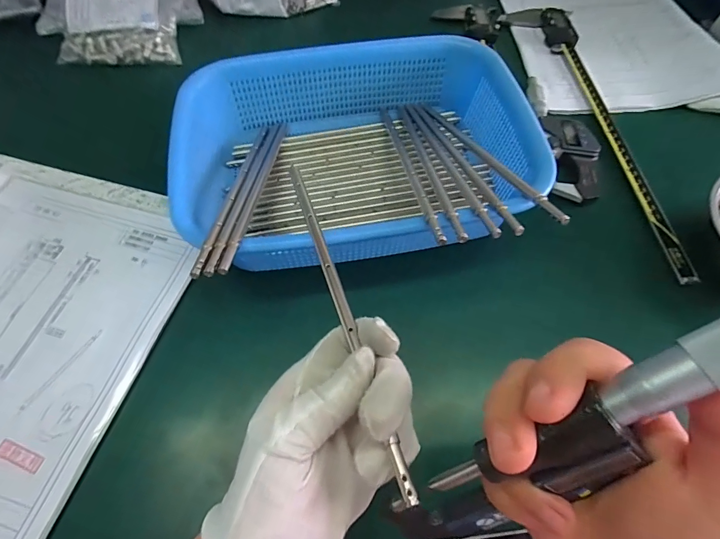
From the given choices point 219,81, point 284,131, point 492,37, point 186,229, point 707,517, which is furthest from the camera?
point 492,37

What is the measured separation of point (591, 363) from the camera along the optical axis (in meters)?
0.141

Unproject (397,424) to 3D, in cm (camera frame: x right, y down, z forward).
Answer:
(1.6, 6.9, 17.4)

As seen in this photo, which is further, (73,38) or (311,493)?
(73,38)

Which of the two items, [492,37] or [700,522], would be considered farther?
[492,37]

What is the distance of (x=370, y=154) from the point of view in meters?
0.389

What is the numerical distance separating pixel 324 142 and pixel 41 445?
33.0cm

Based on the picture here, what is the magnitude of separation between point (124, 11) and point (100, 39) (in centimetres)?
4.2

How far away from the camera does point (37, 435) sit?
27.0 cm

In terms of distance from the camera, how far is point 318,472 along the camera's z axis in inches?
6.84

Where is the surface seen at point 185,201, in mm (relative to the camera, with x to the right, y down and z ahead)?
(-128, -50, 290)

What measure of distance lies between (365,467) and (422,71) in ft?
1.210

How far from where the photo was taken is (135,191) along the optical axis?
376mm

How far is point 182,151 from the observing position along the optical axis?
1.025ft

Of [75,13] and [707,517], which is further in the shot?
[75,13]

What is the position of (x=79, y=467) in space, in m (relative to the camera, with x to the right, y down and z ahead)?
(-0.188, 0.133, 0.265)

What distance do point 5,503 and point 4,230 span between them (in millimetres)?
228

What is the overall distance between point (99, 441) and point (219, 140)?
0.876 feet

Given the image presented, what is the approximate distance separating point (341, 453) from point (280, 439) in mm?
38

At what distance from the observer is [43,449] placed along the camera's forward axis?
266 mm

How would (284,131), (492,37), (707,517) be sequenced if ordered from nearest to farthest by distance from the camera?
(707,517)
(284,131)
(492,37)

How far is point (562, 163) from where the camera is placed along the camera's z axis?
14.58 inches

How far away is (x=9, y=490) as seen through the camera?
254 millimetres
